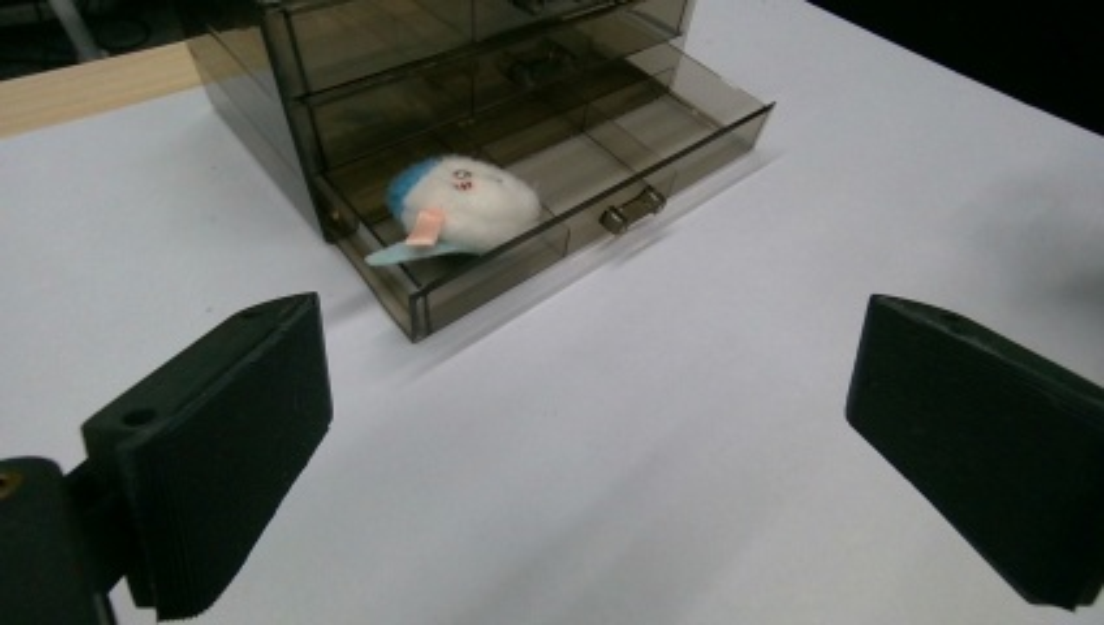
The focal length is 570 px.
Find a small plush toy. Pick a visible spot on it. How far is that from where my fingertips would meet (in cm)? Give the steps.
Where the fingertips would meet: pixel (600, 350), depth ≈ 11.4 cm
Small plush toy: pixel (462, 204), depth ≈ 21.2 cm
Ahead = object depth − fingertip depth = 21.2 − 11.4 = 9.8 cm
Right of the fingertips ≈ -4.3 cm
Down from the fingertips ≈ -4.8 cm
Total distance = √(ahead² + right² + down²) = √(9.8² + (-4.3)² + (-4.8)²) = 11.7 cm
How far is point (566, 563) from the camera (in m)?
0.18
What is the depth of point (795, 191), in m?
0.31
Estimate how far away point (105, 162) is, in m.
0.27
